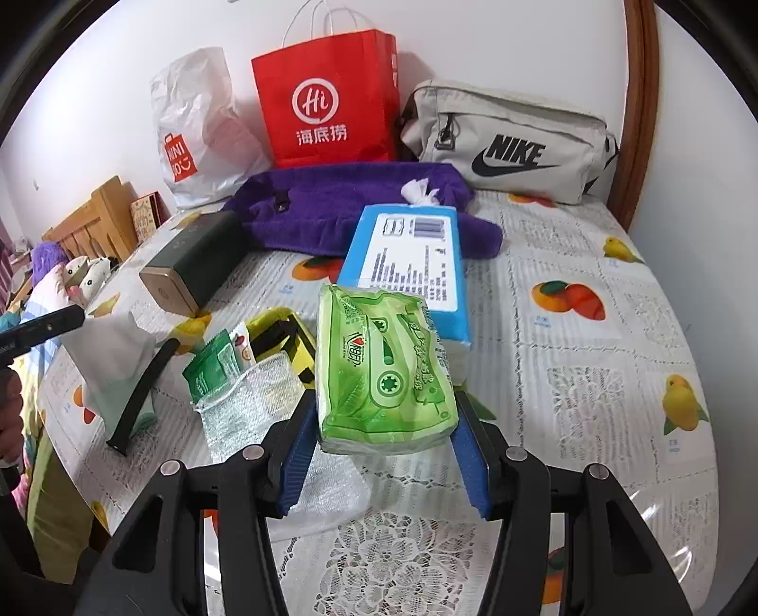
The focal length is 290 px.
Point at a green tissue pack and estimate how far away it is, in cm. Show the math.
Position in the image: (384, 375)
Opposite edges: (316, 370), (448, 370)
Apparent size = 448 - 316 = 132 px
True size ≈ 5.1 cm
Depth = focal length × true size / apparent size = 290 × 5.1 / 132 = 11.2 cm
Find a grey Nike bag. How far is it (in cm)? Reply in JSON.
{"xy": [512, 142], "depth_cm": 34.8}
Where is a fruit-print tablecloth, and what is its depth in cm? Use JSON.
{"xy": [592, 379], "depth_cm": 18.6}
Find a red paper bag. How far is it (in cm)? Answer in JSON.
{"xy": [327, 95], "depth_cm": 35.8}
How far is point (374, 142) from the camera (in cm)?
41.2
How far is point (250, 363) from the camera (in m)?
0.179
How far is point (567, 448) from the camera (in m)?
0.154
